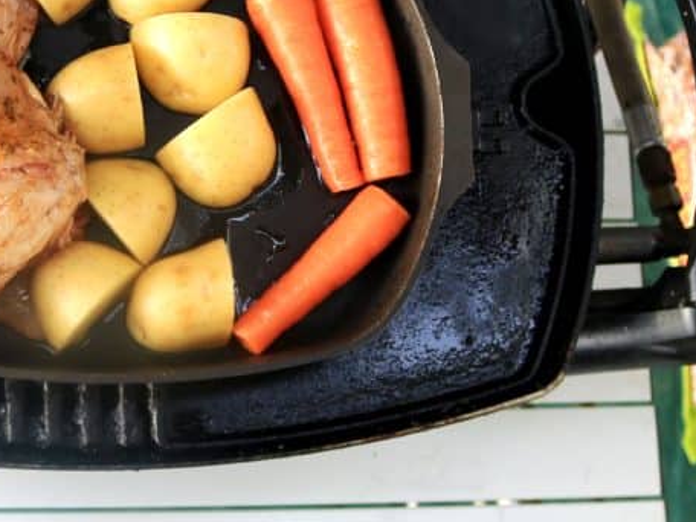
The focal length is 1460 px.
Q: How wide is the halved potato at (222, 151) where the fingers would close on it? Use a full sentence.
A: The true width of the halved potato at (222, 151) is 2.3 inches.
Q: How much distance separates the camera from the carrot at (309, 78)? Use a full sentence.
A: The camera depth at the carrot at (309, 78) is 30.5 inches.
Q: Can you measure the carrot at (309, 78) to the halved potato at (222, 151)? Use a full sentence.
A: In the real scene, the carrot at (309, 78) and the halved potato at (222, 151) are separated by 2.4 inches, point to point.
